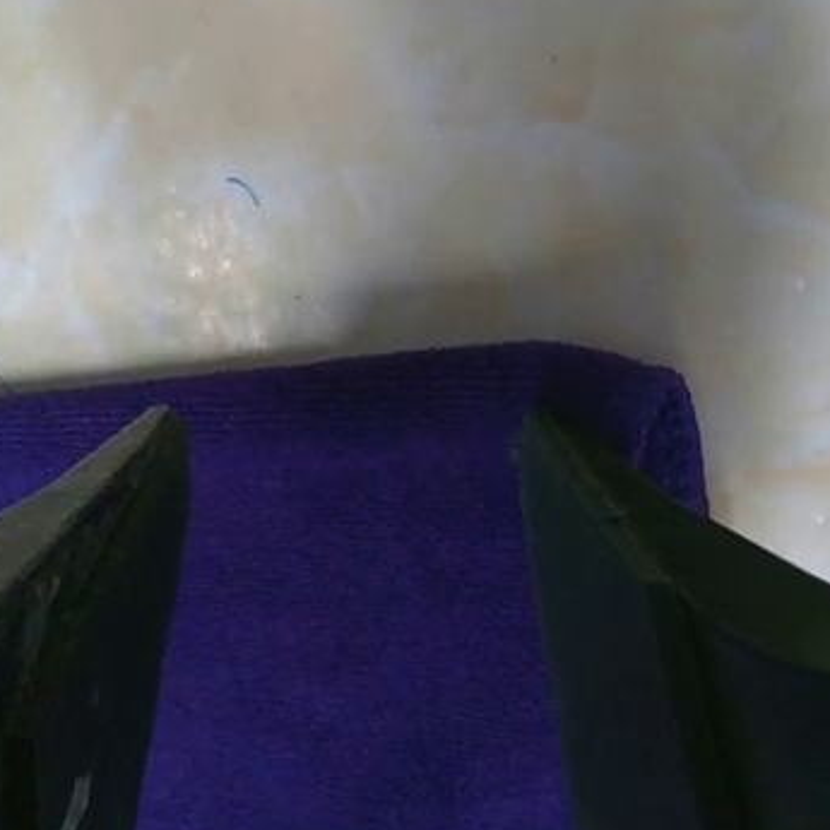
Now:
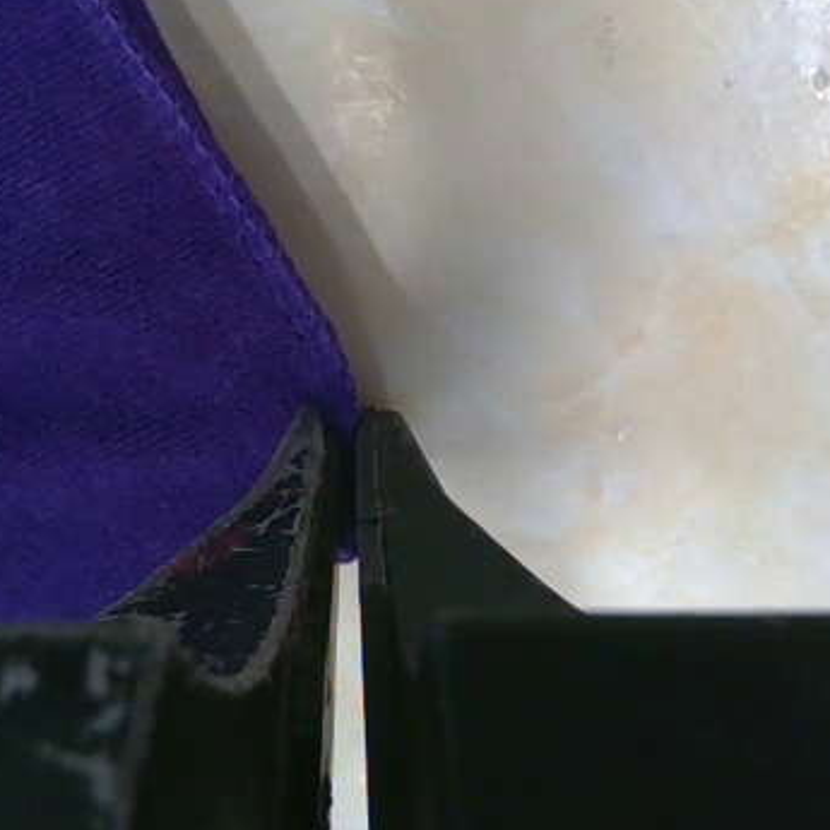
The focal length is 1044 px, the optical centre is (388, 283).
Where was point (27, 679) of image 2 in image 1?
on the gripper
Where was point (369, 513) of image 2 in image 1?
on the gripper
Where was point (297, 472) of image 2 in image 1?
on the gripper
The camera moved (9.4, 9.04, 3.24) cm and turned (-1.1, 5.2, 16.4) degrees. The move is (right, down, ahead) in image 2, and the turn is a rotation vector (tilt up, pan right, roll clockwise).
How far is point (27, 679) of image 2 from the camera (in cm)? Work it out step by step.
Same point in image 1: it moves with the camera, so can't triangulate
Estimated depth: about 3.2 cm
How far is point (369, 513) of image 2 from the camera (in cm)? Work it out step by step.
Same point in image 1: it moves with the camera, so can't triangulate
Estimated depth: about 10.3 cm
